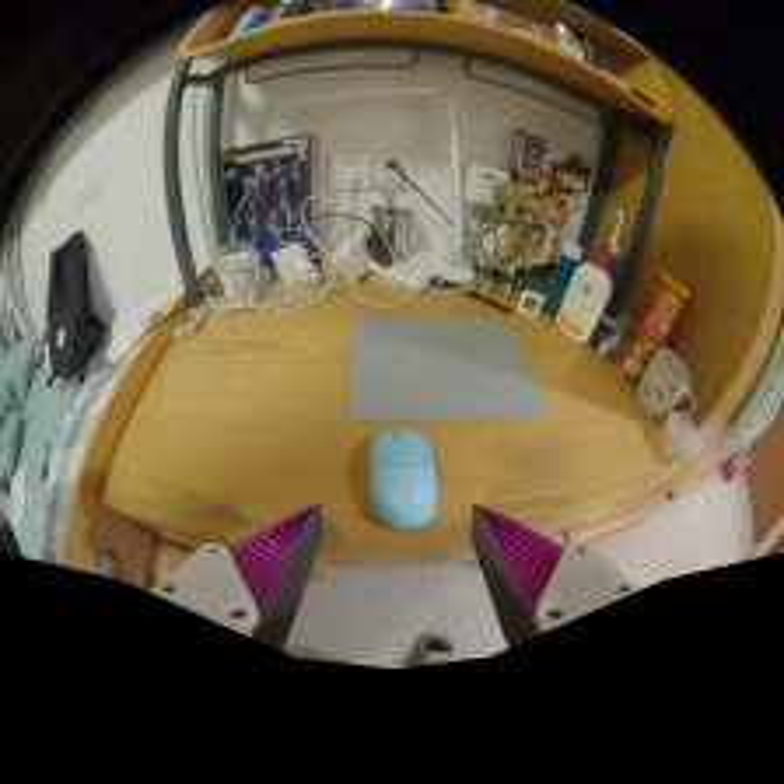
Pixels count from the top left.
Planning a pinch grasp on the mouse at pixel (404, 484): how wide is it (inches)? 2.3 inches wide.
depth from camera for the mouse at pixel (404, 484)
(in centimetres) 26.6 centimetres or so.
